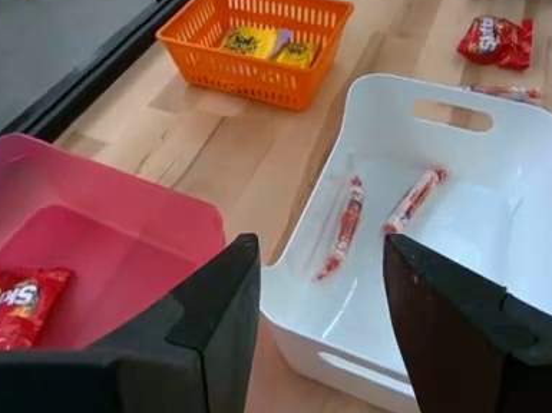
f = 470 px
Input: Which word, left or right, makes 'the thin red-and-white candy stick @ (x=435, y=177) is not to the ___ of the gripper' true from the camera's view?
Output: Left
Input: Assuming x increases rightward, does the shiny red packet @ (x=495, y=43) have a smaller x-coordinate than the image's centre pixel?
Output: No
